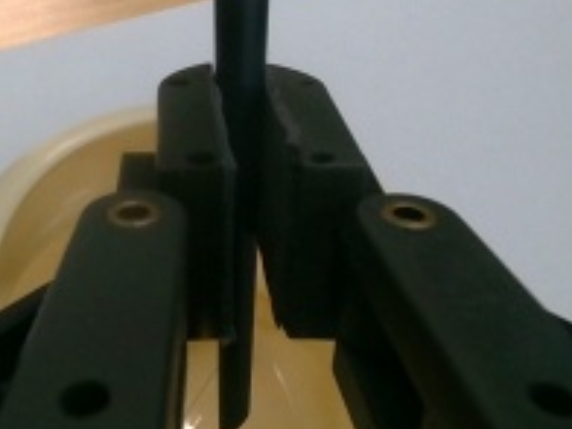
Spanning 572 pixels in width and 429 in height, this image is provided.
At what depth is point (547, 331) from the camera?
6.5cm

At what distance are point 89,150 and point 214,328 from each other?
0.054 metres

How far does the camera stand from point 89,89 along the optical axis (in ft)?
0.862

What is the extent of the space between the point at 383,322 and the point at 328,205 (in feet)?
0.063

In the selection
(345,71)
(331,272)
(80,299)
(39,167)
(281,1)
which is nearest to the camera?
(80,299)

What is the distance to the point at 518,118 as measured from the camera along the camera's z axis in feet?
1.051

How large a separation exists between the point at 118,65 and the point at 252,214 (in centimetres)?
19.4

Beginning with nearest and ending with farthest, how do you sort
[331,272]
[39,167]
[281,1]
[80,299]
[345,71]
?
[80,299] < [331,272] < [39,167] < [345,71] < [281,1]

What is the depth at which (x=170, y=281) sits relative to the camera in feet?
0.219

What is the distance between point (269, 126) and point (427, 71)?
243 mm

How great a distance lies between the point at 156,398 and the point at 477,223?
23.7cm

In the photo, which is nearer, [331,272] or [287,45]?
[331,272]

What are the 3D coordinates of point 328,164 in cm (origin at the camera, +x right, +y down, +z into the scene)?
(0.5, -0.7, 8.5)

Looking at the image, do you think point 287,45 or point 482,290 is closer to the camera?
point 482,290

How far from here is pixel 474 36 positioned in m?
0.353

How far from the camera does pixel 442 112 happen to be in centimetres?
31.0

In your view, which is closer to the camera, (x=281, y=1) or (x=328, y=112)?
(x=328, y=112)

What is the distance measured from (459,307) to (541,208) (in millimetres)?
238

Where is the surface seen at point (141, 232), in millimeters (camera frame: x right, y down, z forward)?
(-17, 2, 74)

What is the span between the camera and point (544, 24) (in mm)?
377

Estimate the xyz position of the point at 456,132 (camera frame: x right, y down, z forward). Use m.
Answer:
(0.077, -0.038, 0.304)

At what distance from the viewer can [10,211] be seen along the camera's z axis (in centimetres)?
11.0

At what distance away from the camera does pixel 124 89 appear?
0.268 meters
